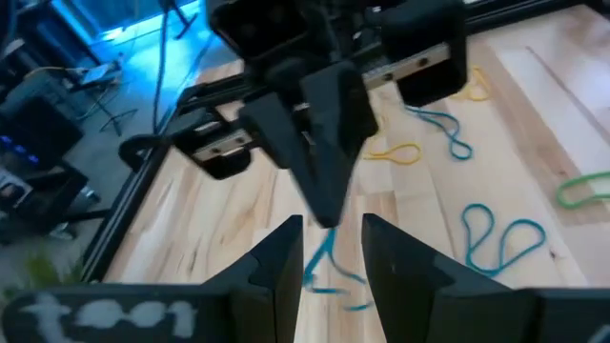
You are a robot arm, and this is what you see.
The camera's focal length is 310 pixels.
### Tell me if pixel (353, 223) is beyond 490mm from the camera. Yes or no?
no

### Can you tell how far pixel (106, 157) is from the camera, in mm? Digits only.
2491

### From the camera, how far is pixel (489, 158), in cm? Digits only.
34.2

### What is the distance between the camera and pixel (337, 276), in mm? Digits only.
312

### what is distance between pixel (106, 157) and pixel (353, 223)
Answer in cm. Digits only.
273.3

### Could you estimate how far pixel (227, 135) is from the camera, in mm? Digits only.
208

